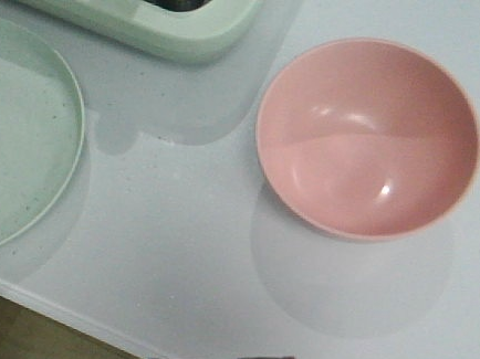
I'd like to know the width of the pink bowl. Around 13.6 cm across.
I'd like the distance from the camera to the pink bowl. 37.6 cm or so.
